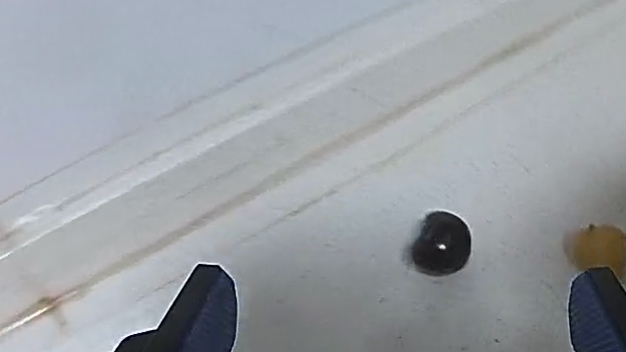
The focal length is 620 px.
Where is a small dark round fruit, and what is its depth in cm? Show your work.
Pixel: (439, 249)
Edge pixels: (430, 274), (456, 216)
Size in the image = √((456 − 430)² + (274 − 216)²) = 64 px
Actual size ≈ 2.9 cm
Distance = focal length × actual size ÷ size in the image = 620 × 2.9 ÷ 64 = 28.1 cm
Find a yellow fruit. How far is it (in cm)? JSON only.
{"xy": [601, 244], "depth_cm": 26.6}
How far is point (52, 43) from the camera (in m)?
0.244
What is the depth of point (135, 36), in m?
0.271
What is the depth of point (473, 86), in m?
0.405
